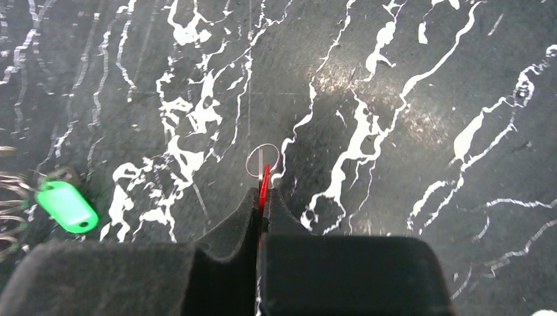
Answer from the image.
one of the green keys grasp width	27 millimeters.
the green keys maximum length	48 millimeters.
